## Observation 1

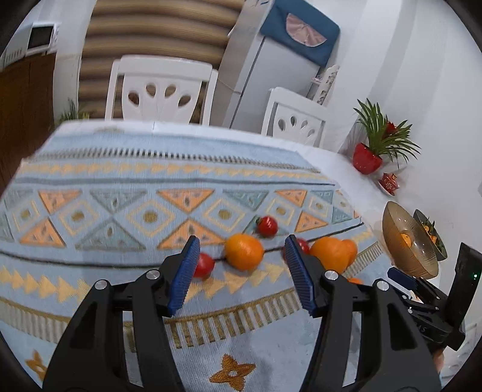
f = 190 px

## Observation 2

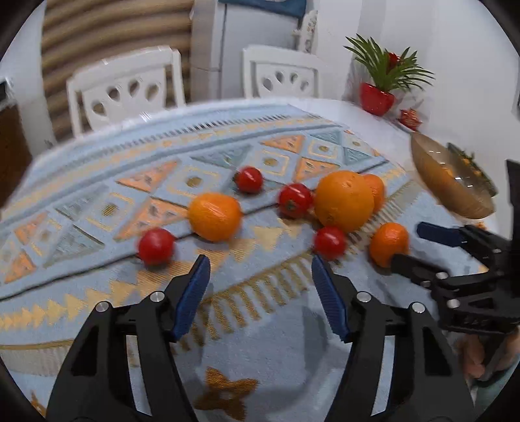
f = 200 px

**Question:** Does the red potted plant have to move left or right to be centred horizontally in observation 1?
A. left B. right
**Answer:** A

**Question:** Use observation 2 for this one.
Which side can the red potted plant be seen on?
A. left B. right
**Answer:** B

